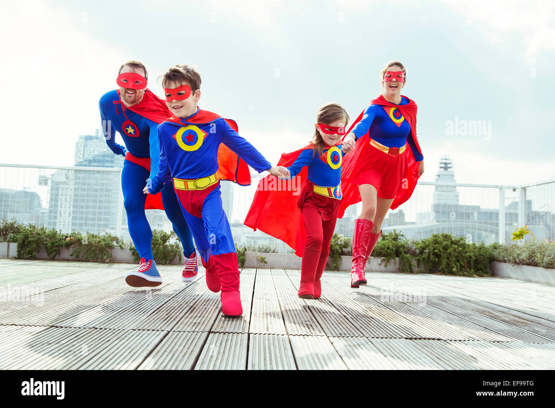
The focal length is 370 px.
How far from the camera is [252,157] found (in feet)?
8.28

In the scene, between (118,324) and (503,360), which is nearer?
(503,360)

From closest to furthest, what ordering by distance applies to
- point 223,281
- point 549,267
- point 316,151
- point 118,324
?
point 118,324, point 223,281, point 316,151, point 549,267

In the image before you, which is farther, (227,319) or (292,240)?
(292,240)

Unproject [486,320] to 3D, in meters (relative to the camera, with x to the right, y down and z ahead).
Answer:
(1.36, 0.76, 2.41)

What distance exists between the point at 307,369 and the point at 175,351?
0.55 m

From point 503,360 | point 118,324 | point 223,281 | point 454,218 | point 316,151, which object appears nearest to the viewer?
point 503,360

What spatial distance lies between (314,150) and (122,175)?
1.69 meters

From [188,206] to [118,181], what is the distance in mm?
5056

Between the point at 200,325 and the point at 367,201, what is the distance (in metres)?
2.29

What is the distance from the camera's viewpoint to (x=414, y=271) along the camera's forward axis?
630 centimetres

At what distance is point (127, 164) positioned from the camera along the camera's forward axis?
325 cm

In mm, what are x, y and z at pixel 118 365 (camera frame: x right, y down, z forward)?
(-568, 577, 1323)

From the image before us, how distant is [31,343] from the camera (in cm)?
156

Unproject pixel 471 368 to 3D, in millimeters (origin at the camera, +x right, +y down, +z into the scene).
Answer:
(750, 634, 1433)

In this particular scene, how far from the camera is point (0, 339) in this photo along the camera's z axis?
1620 mm

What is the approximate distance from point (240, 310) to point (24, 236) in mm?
5485

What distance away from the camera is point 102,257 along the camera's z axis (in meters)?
5.96

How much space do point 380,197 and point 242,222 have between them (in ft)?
11.0

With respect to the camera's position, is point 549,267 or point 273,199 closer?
point 273,199

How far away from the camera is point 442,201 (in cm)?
741

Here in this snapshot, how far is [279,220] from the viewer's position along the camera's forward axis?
3.41m

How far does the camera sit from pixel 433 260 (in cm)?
632
